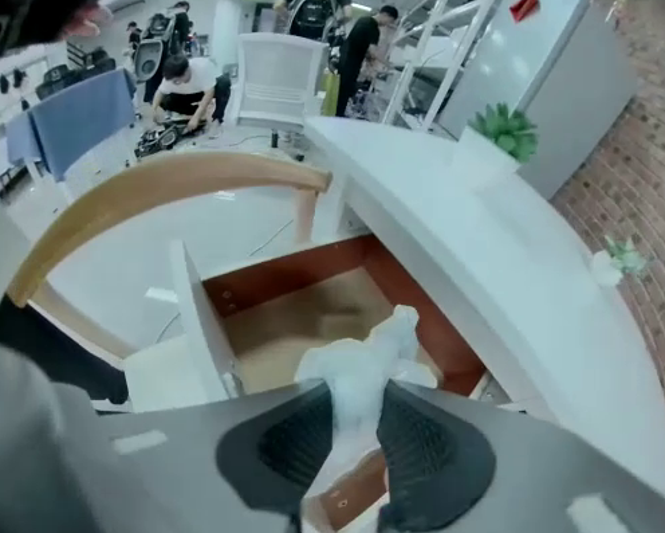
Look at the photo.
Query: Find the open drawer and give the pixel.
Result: [280, 274]
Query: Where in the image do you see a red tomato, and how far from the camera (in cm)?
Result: no red tomato visible
